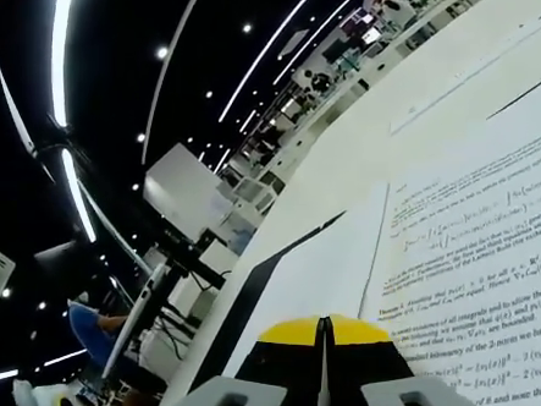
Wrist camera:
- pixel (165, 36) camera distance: 261.1 centimetres.
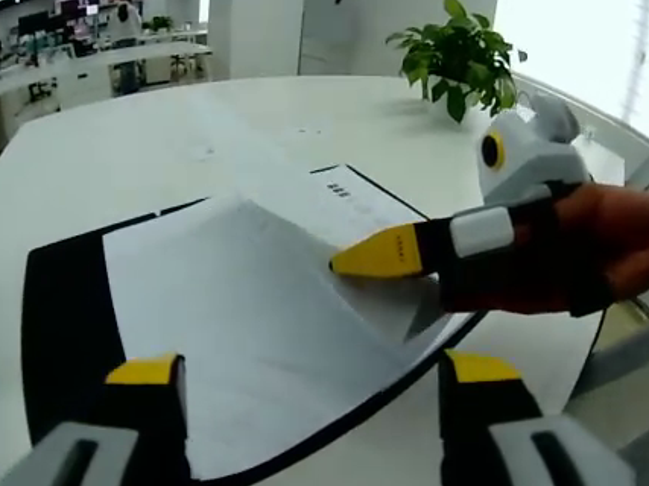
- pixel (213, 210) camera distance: 37.0 centimetres.
